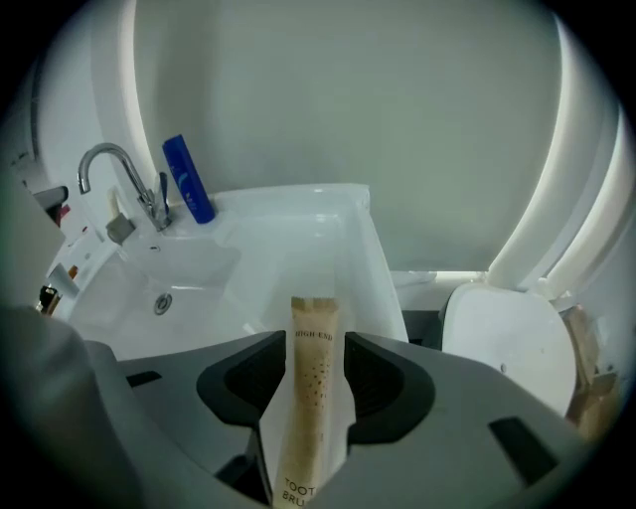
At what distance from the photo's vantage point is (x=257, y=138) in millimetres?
307

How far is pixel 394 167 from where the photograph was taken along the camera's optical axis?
1.050 feet

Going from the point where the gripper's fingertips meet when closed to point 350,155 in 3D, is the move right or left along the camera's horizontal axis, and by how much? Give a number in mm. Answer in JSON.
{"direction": "right", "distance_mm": 89}

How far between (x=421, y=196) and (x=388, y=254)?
8.77 inches

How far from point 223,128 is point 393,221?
544mm

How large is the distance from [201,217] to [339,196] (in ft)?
0.968

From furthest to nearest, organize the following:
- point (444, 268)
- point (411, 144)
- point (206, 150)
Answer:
point (444, 268), point (206, 150), point (411, 144)

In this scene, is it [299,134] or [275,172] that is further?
[275,172]

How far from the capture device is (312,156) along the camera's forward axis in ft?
1.085

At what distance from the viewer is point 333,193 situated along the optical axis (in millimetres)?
277

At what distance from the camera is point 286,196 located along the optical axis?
28.8cm

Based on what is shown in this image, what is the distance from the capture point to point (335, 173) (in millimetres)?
354

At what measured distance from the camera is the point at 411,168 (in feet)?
1.022

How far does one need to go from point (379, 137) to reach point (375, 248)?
0.277m

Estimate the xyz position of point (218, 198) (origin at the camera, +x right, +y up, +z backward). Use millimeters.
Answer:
(-219, 130, -288)

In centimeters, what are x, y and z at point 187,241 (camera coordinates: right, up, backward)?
(-27.6, 3.3, -26.3)

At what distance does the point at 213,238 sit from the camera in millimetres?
263

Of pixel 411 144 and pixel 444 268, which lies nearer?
pixel 411 144

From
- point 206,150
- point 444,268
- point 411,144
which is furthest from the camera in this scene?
point 444,268

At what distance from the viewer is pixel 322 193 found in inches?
11.00

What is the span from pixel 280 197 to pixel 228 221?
12.5cm

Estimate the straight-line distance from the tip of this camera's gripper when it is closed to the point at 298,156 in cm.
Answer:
38.1

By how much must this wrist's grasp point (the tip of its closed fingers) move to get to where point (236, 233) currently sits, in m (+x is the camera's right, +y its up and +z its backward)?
(-0.152, 0.099, -0.169)

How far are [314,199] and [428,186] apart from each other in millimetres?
323

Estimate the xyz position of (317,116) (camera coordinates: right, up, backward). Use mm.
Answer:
(3, 314, -266)
